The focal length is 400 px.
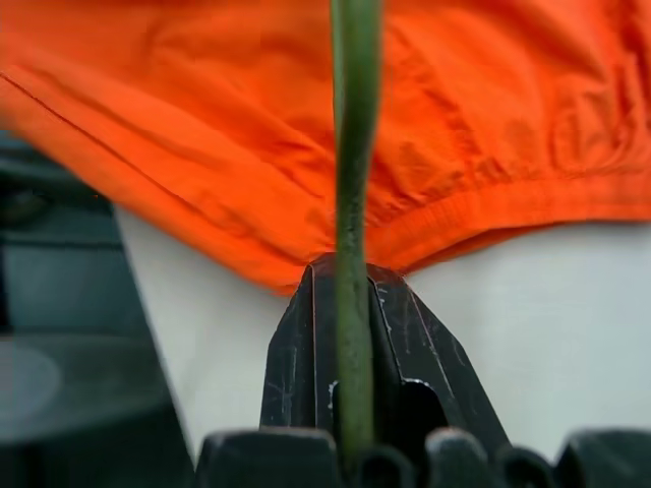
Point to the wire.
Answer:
[350,153]

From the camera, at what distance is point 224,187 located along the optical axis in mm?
178

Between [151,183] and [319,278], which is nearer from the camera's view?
[319,278]

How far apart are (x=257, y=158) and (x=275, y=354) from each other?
0.143 m

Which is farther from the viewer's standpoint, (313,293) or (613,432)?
(313,293)

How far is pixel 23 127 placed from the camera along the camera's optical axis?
184mm

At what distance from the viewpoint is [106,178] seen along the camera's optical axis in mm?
180

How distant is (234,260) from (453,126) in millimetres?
124

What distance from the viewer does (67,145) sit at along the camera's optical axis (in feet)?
0.602

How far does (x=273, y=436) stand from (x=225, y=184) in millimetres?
143

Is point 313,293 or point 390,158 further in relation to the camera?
point 390,158

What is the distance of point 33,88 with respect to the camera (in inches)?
7.43

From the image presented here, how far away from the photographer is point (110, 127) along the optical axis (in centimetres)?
18.7

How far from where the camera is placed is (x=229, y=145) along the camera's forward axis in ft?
0.617

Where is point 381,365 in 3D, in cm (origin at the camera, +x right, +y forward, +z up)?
(1.0, 6.3, -1.9)

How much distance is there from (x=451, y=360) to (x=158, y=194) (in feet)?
0.498

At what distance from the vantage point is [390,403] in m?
0.061

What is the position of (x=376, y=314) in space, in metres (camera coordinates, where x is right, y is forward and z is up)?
(0.009, 0.068, -0.012)
